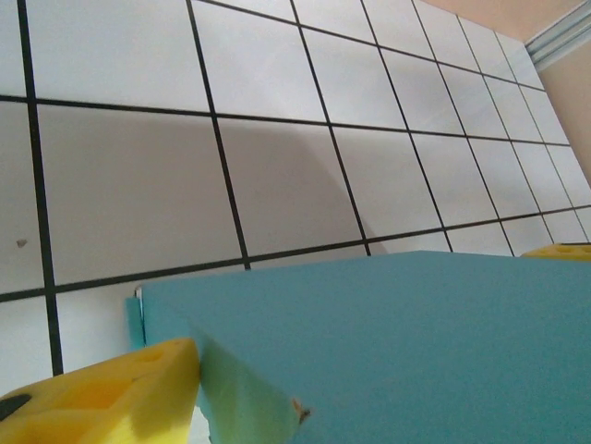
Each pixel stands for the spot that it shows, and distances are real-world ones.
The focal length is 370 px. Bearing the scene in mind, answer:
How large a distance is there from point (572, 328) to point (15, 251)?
212 millimetres

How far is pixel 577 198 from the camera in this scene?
0.52 m

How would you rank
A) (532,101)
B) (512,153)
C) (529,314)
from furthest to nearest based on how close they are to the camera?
(532,101) → (512,153) → (529,314)

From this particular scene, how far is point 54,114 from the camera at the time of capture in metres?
0.19

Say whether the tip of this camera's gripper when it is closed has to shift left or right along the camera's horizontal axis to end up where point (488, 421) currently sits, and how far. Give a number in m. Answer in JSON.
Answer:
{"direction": "right", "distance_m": 0.029}

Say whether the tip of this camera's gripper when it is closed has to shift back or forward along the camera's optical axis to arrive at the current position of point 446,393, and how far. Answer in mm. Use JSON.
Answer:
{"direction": "back", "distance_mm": 27}

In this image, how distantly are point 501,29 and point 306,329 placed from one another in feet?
2.15

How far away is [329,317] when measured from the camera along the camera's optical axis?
112 mm

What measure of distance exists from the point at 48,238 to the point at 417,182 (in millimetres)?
284

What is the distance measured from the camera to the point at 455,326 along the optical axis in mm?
101

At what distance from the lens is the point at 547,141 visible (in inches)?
20.77

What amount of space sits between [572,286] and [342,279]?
0.303 feet

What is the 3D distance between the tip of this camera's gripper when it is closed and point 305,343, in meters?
0.005

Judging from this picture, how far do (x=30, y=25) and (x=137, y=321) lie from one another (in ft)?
0.57

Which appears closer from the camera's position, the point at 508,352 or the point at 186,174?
the point at 508,352

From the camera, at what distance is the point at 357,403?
0.207ft

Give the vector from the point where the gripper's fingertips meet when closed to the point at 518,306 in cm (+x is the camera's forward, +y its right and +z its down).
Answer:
(2.3, 7.1, -0.8)

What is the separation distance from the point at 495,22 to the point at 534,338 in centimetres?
61.5

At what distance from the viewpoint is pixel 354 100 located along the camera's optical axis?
0.33 m

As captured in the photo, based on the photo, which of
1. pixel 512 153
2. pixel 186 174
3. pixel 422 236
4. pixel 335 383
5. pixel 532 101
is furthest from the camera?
pixel 532 101

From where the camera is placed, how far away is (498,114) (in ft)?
1.55

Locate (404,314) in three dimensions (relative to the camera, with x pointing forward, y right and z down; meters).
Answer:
(0.113, 0.034, 0.028)

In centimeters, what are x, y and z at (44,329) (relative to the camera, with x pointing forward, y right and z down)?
(16.0, -11.0, 4.7)

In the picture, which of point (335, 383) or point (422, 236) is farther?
point (422, 236)

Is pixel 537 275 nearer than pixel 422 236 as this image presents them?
Yes

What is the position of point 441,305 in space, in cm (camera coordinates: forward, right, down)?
(12.1, 4.9, 2.7)

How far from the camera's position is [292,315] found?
116 mm
